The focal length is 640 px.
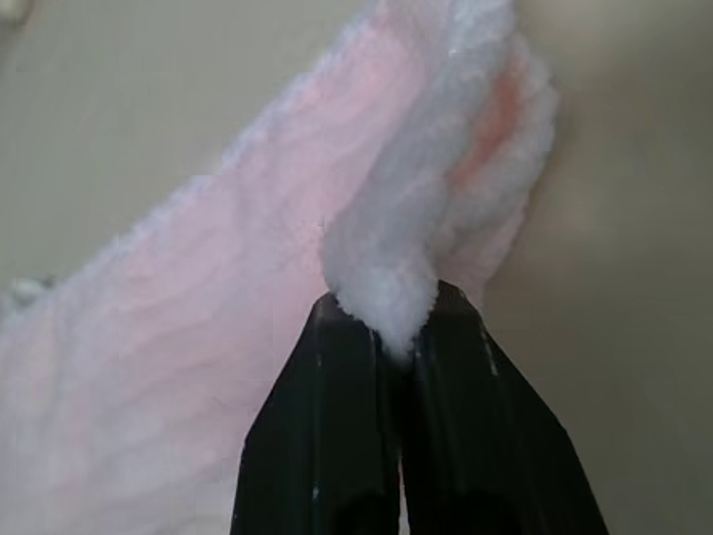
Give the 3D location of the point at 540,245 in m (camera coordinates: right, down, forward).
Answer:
(0.030, -0.004, 0.105)

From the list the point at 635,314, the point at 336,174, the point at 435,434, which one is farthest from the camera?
the point at 336,174

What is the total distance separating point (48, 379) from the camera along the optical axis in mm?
224

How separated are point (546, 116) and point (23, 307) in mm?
246

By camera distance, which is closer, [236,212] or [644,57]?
[644,57]

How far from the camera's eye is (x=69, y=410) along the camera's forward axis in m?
0.21

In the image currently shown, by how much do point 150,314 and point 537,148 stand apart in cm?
12.5

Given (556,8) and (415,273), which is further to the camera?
(556,8)

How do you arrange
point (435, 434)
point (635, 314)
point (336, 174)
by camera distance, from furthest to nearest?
point (336, 174) > point (635, 314) > point (435, 434)

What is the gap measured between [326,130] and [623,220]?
0.08 meters

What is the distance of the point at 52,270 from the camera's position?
269 millimetres

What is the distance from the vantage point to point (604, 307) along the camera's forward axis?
98 millimetres

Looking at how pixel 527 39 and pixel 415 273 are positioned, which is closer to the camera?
pixel 415 273

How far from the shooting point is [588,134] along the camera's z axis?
107 mm

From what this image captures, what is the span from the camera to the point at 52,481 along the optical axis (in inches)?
7.89

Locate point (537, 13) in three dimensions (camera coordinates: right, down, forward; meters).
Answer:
(0.034, -0.048, 0.120)

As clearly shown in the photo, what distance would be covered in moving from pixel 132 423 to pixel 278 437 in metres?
0.13

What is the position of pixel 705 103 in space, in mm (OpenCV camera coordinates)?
(53, -25, 99)

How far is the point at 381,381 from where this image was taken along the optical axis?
0.07 meters

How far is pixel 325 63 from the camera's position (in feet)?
0.52

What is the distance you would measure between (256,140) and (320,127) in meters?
0.02

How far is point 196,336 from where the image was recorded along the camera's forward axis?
0.17 metres

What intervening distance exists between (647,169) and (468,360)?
52mm
